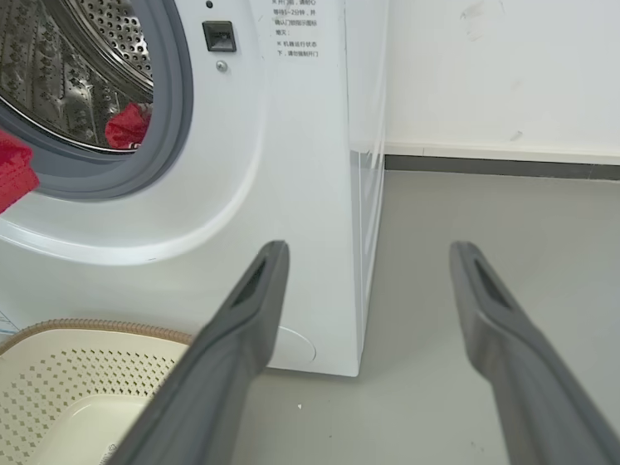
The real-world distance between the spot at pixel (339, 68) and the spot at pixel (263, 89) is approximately 64 mm.
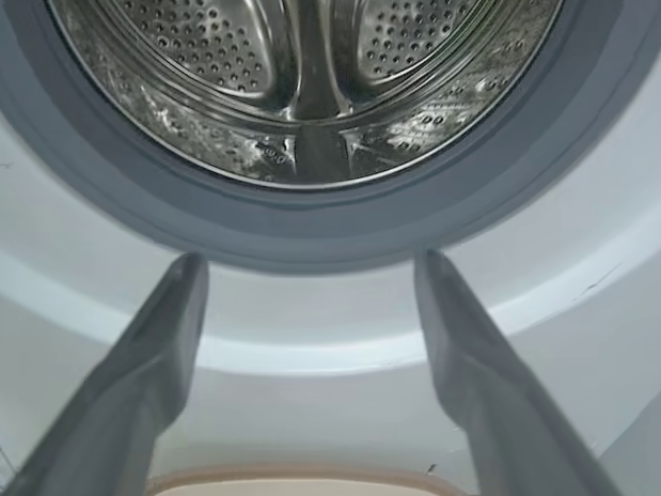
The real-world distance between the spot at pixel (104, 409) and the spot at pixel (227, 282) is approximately 270 mm.
